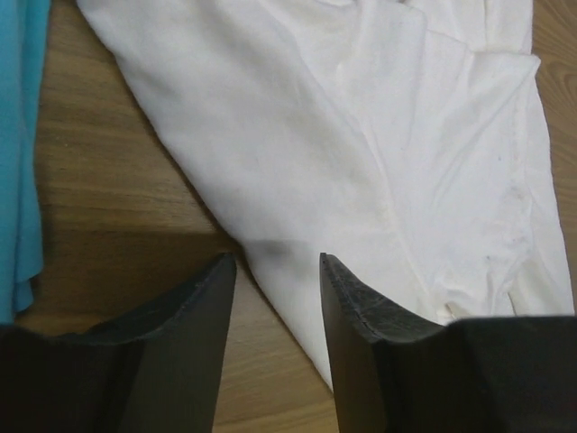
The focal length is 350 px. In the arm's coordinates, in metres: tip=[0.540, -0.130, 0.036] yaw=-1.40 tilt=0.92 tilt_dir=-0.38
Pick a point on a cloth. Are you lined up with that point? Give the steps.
Cloth: at (370, 133)
Spot straight below the gripper: (271, 258)
Offset right in the image: about 0.053 m
Offset up in the image: about 0.055 m
Image right, in the arm's axes = (cos(yaw), sin(yaw)) = (cos(-1.40), sin(-1.40)) = (0.170, -0.985)
Image up, in the arm's axes = (-sin(yaw), cos(yaw)) = (0.985, 0.170)
Move = offset right * image right + offset up * image up = 0.053 * (0.170, -0.985) + 0.055 * (0.985, 0.170) = (0.063, -0.043) m
New position = tip + move = (0.540, -0.130) + (0.063, -0.043) = (0.603, -0.173) m
Distance to move = sqrt(0.063^2 + (-0.043)^2) = 0.076 m
Lined up (within 0.02 m)? 0.076 >= 0.02, so no
